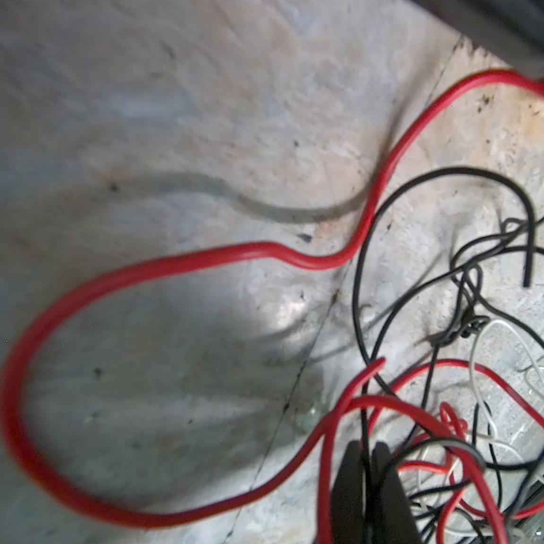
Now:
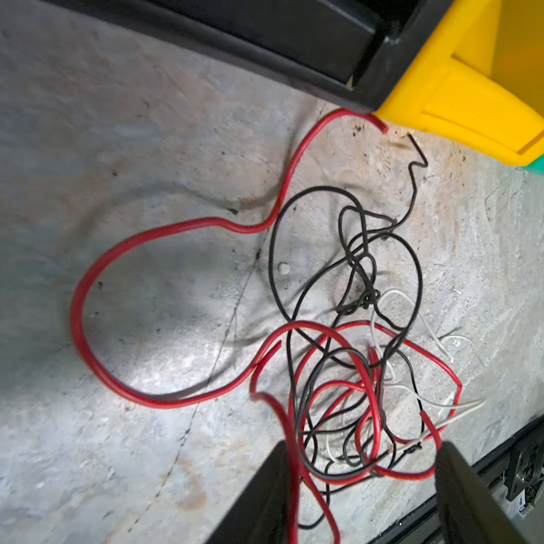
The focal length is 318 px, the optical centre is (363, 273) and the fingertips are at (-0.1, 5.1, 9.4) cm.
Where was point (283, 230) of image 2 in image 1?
[370, 260]
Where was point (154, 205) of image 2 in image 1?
[184, 238]
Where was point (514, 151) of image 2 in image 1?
out of view
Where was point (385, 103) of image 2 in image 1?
out of view
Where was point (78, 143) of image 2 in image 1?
[38, 130]
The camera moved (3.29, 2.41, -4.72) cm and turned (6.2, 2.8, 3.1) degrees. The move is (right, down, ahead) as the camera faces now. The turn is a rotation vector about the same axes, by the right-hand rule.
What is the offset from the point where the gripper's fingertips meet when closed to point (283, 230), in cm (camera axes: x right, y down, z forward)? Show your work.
Match in image 1: (370, 260)
Lens distortion: small
Without the rotation = (370, 260) rotated by (-6.2, -2.8, -3.1) degrees = (355, 295)
Shift in x = 355 - 283 = 72 px
Pixels from centre = 355 - 363 = -8 px
Depth = (focal length * move right - pixels from centre * move ahead) / shift = (318 * 3.29 - (-8) * (-4.72)) / 72 = (1046.22 - 37.76) / 72 = 1008.46 / 72 = 14.0 cm
Right of the camera = (x - centre x) * depth / focal length = (283 - 363) * 14.0 / 318 = -3.5 cm
Down from the camera = (y - centre y) * depth / focal length = (230 - 273) * 14.0 / 318 = -1.9 cm
Offset = (right, down, depth) - fingertips = (-3.5, -1.9, 14.0) - (-0.1, 5.1, 9.4) = (-3.4, -7.0, 4.6) cm
If I closed now, would that point be between the fingertips? no
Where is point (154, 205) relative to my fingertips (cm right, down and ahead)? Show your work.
Match in image 1: (184, 238)
Lens distortion: small
Without the rotation = (184, 238) rotated by (-6.2, -2.8, -3.1) degrees = (163, 282)
Shift in y = 282 - 205 = 77 px
Pixels from centre = 282 - 273 = 9 px
Depth = (focal length * move down - pixels from centre * move ahead) / shift = (318 * 2.41 - 9 * (-4.72)) / 77 = (766.38 - (-42.48)) / 77 = 808.86 / 77 = 10.5 cm
Right of the camera = (x - centre x) * depth / focal length = (154 - 363) * 10.5 / 318 = -6.9 cm
Down from the camera = (y - centre y) * depth / focal length = (205 - 273) * 10.5 / 318 = -2.2 cm
Offset = (right, down, depth) - fingertips = (-6.9, -2.2, 10.5) - (-0.1, 5.1, 9.4) = (-6.8, -7.3, 1.1) cm
If I closed now, would that point be between the fingertips? no
